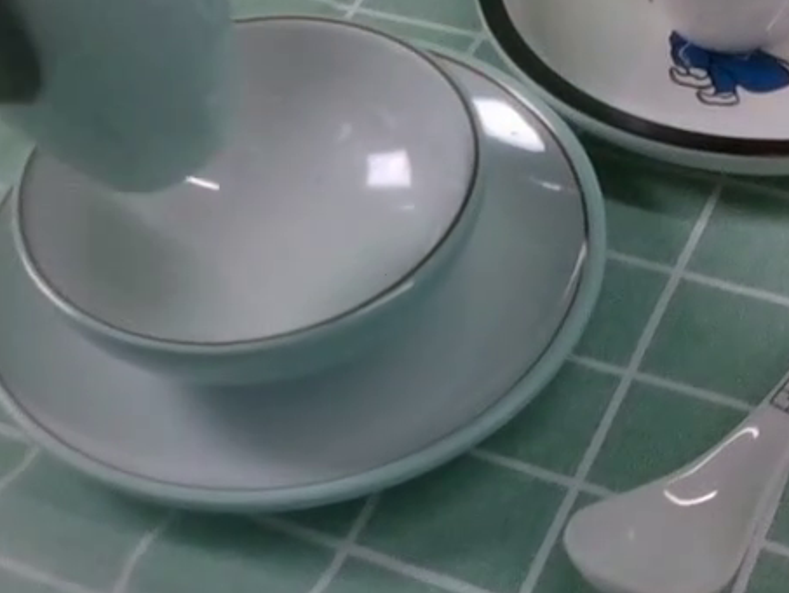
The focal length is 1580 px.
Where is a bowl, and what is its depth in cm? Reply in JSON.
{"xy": [251, 272], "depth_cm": 43.1}
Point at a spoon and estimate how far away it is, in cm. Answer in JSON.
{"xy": [660, 539], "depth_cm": 37.8}
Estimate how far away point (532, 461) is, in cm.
41.6
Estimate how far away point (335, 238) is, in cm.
42.9
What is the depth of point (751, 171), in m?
0.45
